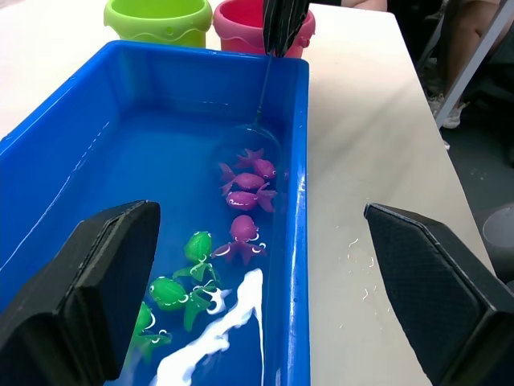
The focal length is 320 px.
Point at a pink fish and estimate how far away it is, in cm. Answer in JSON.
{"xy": [246, 182], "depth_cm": 24.7}
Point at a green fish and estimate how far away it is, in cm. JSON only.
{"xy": [167, 294], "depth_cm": 17.8}
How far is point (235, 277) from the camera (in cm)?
20.1
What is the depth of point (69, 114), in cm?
24.3
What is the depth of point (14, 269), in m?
0.197
